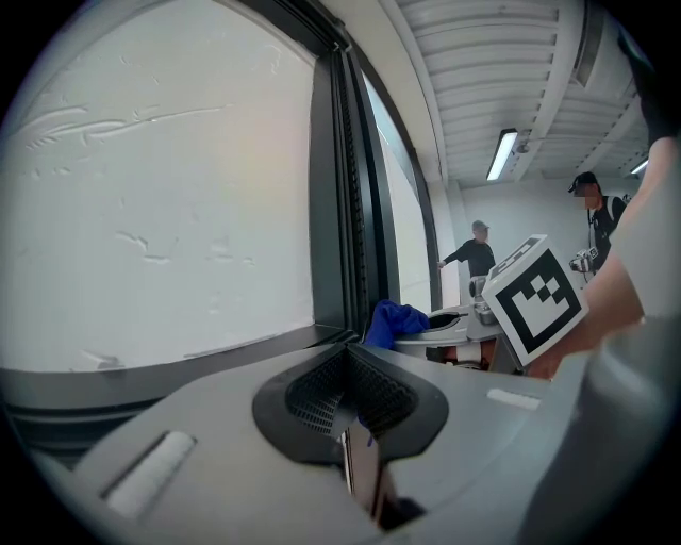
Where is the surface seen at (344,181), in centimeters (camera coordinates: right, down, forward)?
(0.2, -12.2, 20.9)

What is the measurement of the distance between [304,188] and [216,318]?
0.697 feet

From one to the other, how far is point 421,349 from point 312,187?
259 millimetres

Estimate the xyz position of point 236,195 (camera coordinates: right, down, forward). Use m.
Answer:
(-0.116, -0.080, 0.148)

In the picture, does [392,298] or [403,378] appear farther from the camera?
[392,298]

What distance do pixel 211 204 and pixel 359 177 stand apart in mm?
182

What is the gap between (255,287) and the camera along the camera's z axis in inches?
6.42

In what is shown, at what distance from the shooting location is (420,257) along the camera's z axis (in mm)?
1221

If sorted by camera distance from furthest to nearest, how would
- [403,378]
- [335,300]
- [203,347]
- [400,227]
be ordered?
[400,227] → [335,300] → [203,347] → [403,378]

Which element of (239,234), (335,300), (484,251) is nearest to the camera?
(239,234)

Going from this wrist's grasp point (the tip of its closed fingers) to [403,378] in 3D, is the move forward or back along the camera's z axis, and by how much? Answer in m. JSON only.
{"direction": "back", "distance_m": 0.046}

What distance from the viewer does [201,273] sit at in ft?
0.388

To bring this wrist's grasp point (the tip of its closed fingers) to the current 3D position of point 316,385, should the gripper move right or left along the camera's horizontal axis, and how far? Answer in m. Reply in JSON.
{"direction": "left", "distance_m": 0.022}

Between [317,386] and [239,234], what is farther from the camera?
[239,234]

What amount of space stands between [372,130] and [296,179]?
187mm

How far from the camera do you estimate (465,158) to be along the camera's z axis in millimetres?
1939

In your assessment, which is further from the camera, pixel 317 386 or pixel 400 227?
pixel 400 227

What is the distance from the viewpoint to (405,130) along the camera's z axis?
1.389 metres

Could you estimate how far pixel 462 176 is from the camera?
7.936 feet

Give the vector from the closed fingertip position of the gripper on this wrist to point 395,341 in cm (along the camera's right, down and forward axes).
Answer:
(4.5, 2.0, 4.1)

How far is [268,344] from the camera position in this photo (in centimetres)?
15.6

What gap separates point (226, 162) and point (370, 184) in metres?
0.199

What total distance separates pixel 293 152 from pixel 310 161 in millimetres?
34

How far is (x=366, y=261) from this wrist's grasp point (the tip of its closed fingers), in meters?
0.111

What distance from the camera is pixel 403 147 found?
1.527 metres

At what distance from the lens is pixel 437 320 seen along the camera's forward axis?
173 mm

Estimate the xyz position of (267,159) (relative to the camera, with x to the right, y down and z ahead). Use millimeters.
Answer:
(-100, -146, 179)
